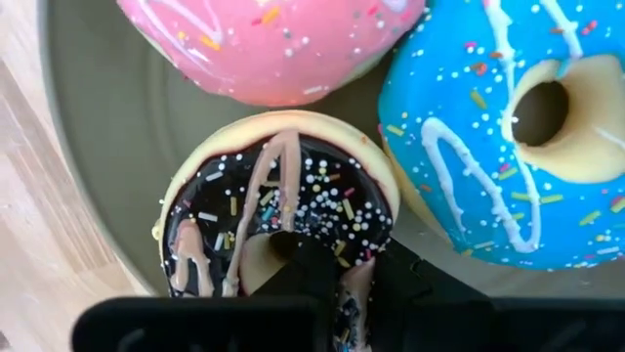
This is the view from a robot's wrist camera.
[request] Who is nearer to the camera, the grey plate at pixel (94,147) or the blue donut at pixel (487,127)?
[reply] the blue donut
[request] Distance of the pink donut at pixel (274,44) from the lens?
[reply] about 2.7 inches
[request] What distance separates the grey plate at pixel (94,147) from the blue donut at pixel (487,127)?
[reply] about 5.4 inches
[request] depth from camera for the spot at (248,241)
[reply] about 3.2 inches
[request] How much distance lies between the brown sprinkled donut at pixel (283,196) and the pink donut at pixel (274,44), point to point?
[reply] about 1.4 inches
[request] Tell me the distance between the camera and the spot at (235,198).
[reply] about 3.1 inches
